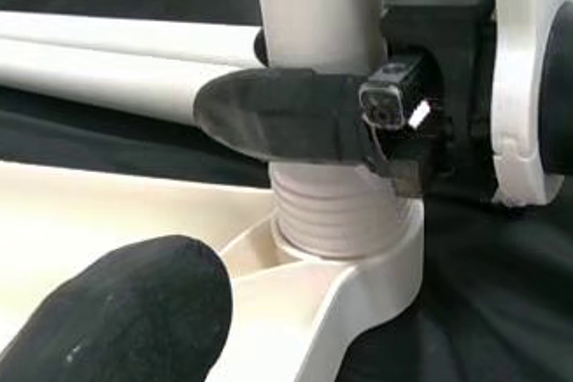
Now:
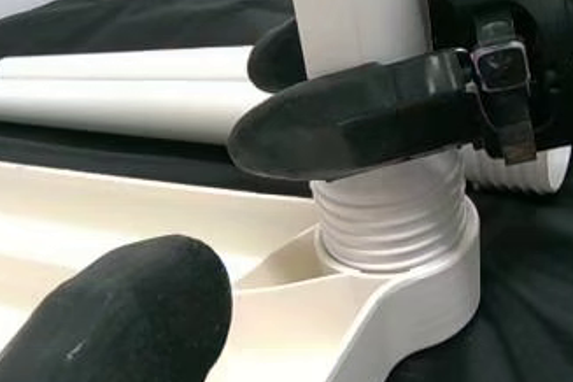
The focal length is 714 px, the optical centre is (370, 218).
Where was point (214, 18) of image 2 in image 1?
out of view
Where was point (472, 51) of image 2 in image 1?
moved
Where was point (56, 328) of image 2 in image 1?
on the gripper
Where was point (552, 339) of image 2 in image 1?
[510, 356]
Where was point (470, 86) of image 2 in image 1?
moved
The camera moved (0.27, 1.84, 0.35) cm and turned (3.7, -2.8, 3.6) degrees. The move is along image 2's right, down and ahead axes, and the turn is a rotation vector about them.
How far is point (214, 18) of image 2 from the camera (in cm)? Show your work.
In image 1: out of view, so can't triangulate
Depth ≈ 46.3 cm
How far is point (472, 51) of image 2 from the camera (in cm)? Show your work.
In image 1: it moved, so can't triangulate
Depth ≈ 17.3 cm
